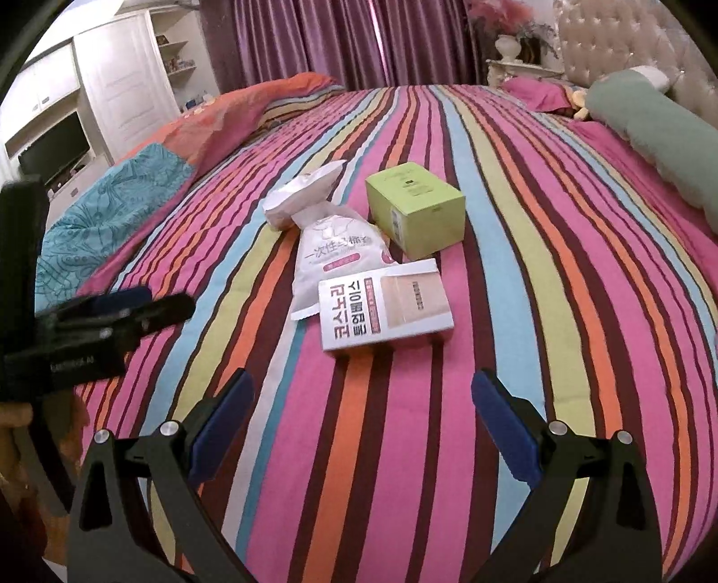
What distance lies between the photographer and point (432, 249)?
0.231m

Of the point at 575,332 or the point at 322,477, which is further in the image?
the point at 575,332

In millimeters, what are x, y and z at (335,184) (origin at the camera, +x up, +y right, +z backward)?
(152, -39, -359)

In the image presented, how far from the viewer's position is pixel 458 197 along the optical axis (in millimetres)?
206

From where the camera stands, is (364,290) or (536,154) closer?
(364,290)

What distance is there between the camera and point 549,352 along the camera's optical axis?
155mm

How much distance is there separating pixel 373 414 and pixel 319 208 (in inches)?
7.28

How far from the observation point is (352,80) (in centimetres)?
194.8

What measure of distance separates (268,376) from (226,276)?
14.0 centimetres

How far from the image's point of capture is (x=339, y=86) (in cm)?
113.4

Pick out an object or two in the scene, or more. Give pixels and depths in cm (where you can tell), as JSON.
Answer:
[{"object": "bed", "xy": [515, 314], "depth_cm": 18.0}, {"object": "wardrobe", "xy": [125, 90]}]

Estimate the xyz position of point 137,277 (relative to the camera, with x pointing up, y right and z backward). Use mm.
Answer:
(25, -355, -323)

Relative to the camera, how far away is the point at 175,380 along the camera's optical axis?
194 mm

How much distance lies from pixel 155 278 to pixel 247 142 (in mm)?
573

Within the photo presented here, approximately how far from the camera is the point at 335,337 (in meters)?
0.164

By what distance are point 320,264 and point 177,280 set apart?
0.705 feet

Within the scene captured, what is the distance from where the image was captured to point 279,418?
0.163 m
